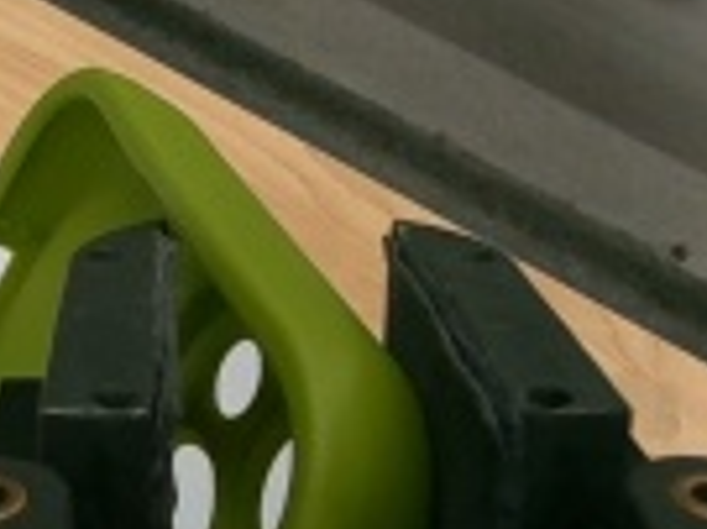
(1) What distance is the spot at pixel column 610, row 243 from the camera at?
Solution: 140 cm
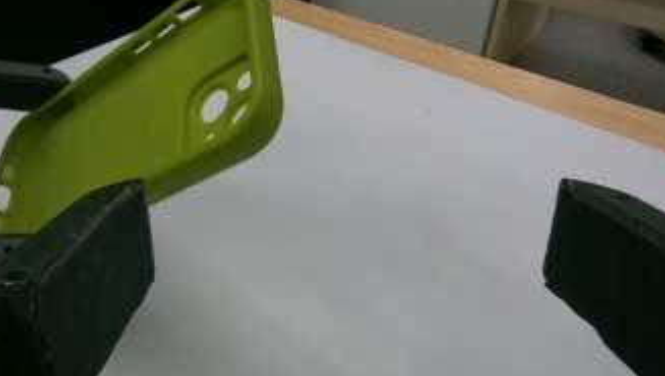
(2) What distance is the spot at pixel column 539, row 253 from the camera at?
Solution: 28 cm
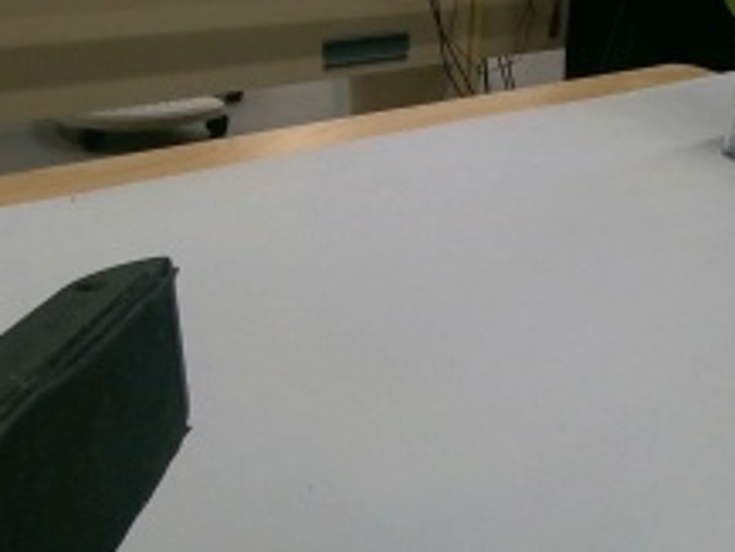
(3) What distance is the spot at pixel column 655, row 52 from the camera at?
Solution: 135 cm
